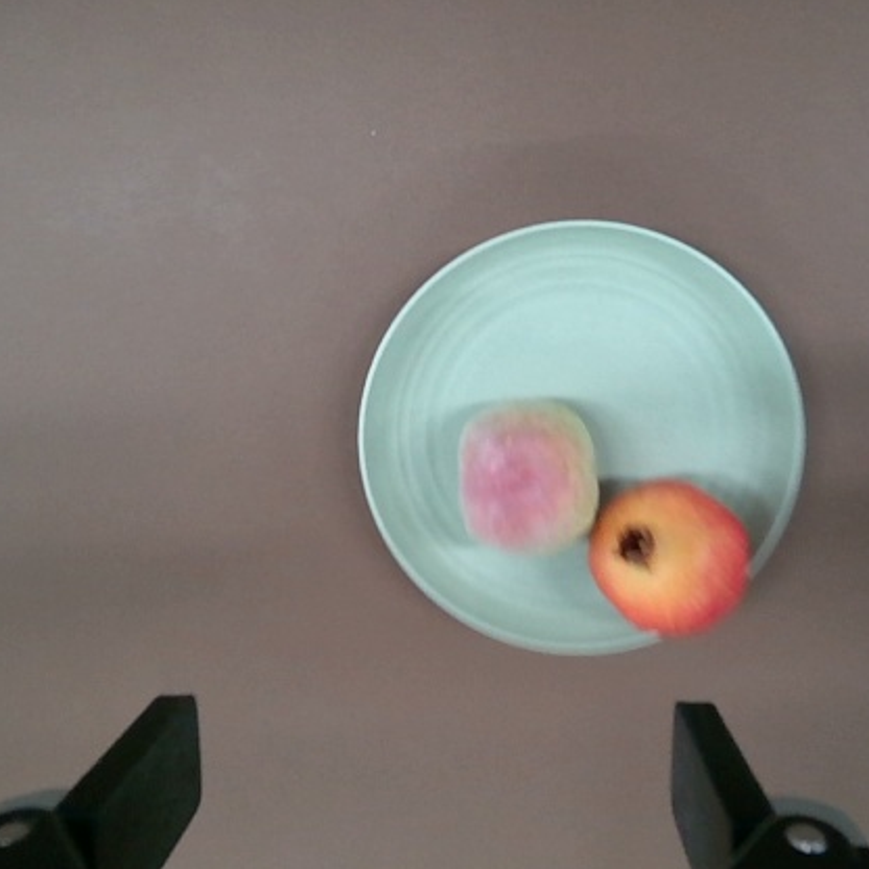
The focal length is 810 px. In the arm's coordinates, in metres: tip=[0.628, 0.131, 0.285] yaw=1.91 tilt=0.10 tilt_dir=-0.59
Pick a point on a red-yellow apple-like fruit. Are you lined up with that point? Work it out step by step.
Red-yellow apple-like fruit: pixel (669, 548)
Spot straight below the gripper: (507, 459)
Error right in the image ≈ 0.078 m
Error up in the image ≈ -0.039 m
Image right, in the arm's axes = (cos(yaw), sin(yaw)) = (cos(1.91), sin(1.91)) = (-0.333, 0.943)
Image up, in the arm's axes = (-sin(yaw), cos(yaw)) = (-0.943, -0.333)
Move = error right × image right + error up × image up = 0.078 × (-0.333, 0.943) + (-0.039) × (-0.943, -0.333) = (0.011, 0.087) m
New position = tip + move = (0.628, 0.131) + (0.011, 0.087) = (0.639, 0.218) m
Length of the move = √(0.011² + 0.087²) = 0.088 m
Lined up (within 0.02 m)? 0.088 ≥ 0.02, so no
